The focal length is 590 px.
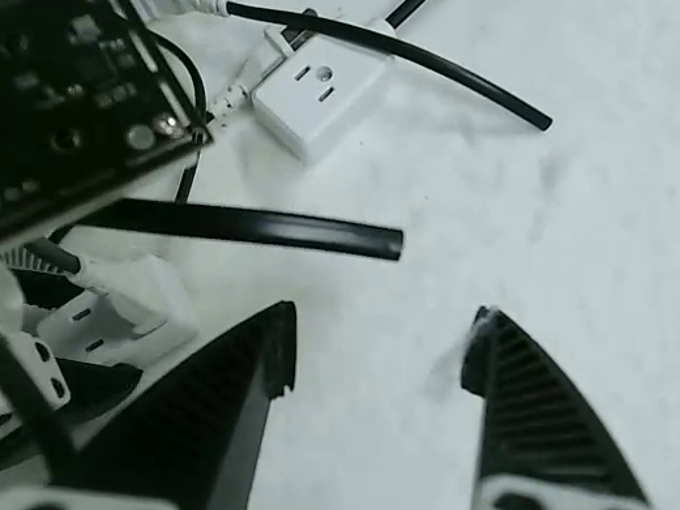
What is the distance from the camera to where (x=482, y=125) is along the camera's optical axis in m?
0.213

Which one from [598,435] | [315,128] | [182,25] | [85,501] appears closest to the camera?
[85,501]

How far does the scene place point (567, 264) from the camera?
199 mm

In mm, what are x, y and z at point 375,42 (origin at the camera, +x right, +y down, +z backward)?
(12, -73, -203)

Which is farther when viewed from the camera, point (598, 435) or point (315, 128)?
point (315, 128)

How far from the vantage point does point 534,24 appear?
219 mm

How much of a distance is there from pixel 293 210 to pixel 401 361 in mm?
66

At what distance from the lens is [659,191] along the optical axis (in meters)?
0.201

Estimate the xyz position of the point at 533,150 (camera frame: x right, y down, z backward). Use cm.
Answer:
(6.7, -3.6, -20.9)

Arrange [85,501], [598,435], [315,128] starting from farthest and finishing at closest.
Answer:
[315,128] > [598,435] > [85,501]

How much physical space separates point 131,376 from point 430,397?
0.314ft

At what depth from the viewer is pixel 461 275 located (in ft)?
0.664

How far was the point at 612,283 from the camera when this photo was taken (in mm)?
196

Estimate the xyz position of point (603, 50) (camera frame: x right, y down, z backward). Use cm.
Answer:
(9.4, -7.3, -21.4)

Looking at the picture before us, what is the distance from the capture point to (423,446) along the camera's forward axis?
192 mm

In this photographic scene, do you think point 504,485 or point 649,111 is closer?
point 504,485

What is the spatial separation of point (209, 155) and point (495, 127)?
10.6 centimetres

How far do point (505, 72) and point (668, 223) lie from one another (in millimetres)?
75

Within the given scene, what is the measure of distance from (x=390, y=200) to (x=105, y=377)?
110 millimetres

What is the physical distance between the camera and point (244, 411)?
0.102m

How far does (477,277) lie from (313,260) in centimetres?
5.6

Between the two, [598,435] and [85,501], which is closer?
[85,501]

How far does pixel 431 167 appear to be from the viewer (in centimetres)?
21.2
